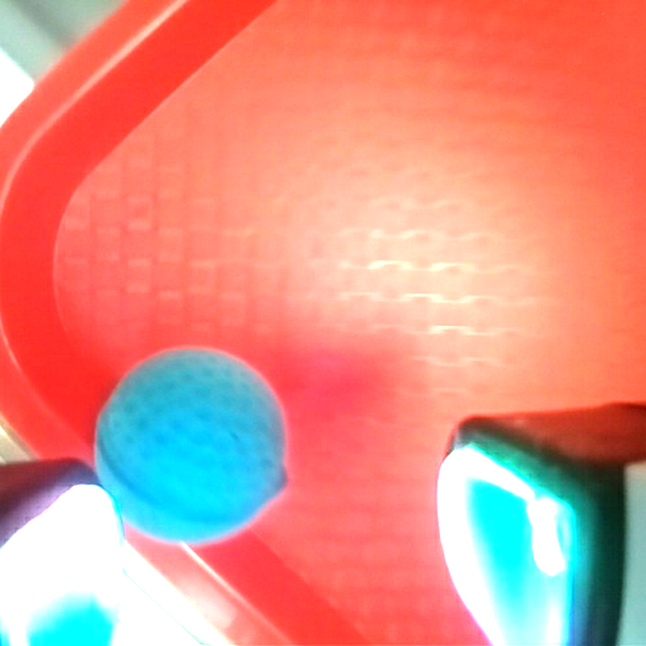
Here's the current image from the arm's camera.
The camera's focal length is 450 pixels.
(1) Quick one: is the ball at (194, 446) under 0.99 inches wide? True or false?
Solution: False.
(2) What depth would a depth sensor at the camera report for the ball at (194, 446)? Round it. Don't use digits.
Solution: Three inches.
